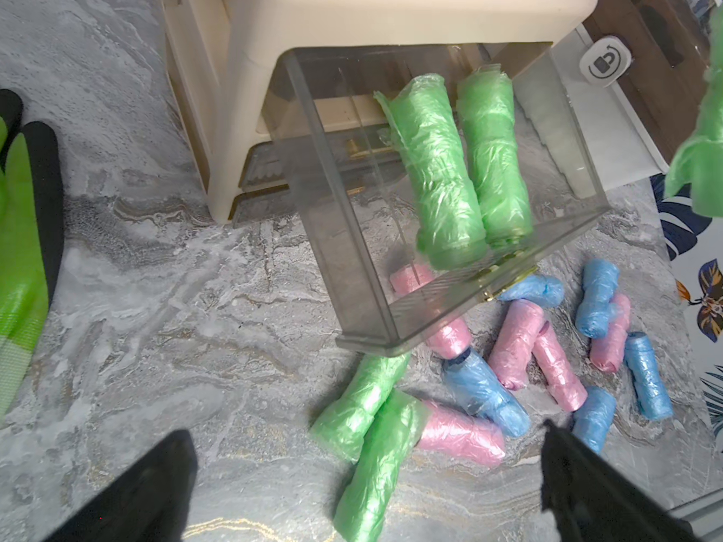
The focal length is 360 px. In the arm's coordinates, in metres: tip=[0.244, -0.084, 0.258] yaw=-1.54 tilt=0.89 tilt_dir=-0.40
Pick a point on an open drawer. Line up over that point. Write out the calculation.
Open drawer: at (321, 174)
Spot straight below the gripper: (238, 396)
Error right in the image: about -0.004 m
Error up in the image: about 0.093 m
Image right, in the arm's axes = (cos(yaw), sin(yaw)) = (cos(-1.54), sin(-1.54)) = (0.031, -1.000)
Image up, in the arm's axes = (-sin(yaw), cos(yaw)) = (1.000, 0.031)
Move = error right * image right + error up * image up = -0.004 * (0.031, -1.000) + 0.093 * (1.000, 0.031) = (0.093, 0.007) m
Target = tip + move = (0.244, -0.084) + (0.093, 0.007) = (0.337, -0.077) m
Distance to move = sqrt(0.093^2 + 0.007^2) = 0.093 m
Lined up to begin with (within 0.02 m)? 0.093 >= 0.02, so no
